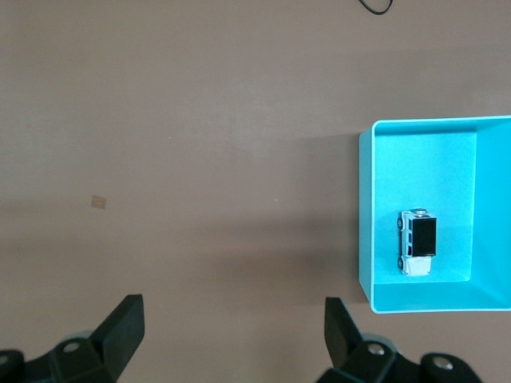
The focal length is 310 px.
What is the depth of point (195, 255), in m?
0.62
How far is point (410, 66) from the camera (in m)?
0.57
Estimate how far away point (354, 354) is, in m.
0.10
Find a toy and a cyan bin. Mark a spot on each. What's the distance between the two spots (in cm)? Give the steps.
Toy: at (416, 223), depth ~ 54.7 cm
Cyan bin: at (445, 167), depth ~ 58.8 cm
Offset in the image plane ~ 13.0 cm
Depth offset = 58.8 - 54.7 = 4.1 cm
Total distance = sqrt(offset in the image plane**2 + depth offset**2) = sqrt(13.0**2 + 4.1**2) = 13.6 cm
